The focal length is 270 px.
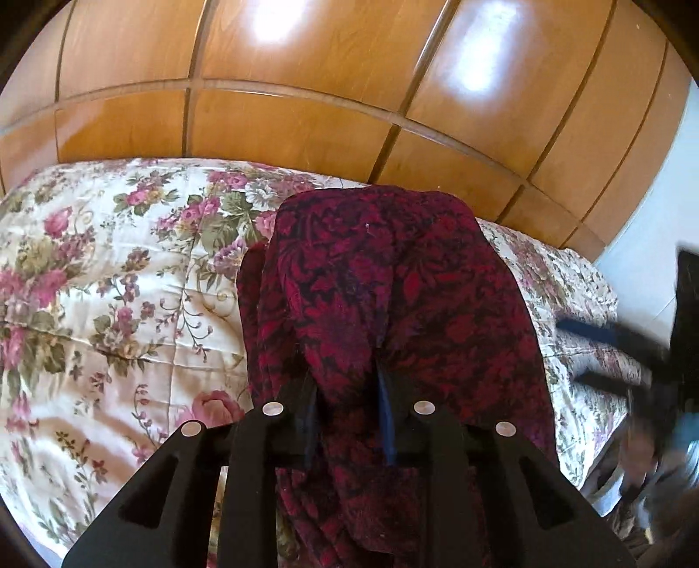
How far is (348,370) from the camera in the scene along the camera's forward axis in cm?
10.4

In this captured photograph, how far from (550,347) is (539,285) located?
193mm

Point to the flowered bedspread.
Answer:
[109, 279]

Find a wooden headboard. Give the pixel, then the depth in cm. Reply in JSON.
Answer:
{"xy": [306, 126], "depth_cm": 43.1}

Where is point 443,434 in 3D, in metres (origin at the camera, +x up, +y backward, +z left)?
(-0.039, -0.064, -0.026)

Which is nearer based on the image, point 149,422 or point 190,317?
point 149,422

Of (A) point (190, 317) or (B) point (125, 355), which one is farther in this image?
(A) point (190, 317)

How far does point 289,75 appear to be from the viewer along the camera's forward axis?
34.5 centimetres

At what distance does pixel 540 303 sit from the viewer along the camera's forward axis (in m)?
0.441

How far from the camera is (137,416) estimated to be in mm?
139

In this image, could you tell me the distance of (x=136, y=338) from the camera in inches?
7.04

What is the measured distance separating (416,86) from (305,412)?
1.760 ft

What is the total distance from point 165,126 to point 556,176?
3.137 feet

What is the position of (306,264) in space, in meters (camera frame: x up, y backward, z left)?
(0.014, -0.127, 0.021)

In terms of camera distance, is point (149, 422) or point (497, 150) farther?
point (497, 150)

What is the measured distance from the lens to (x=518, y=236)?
0.624 m

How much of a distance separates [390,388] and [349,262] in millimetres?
66

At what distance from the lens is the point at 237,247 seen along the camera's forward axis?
0.284 metres

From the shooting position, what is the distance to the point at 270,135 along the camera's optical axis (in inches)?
16.95
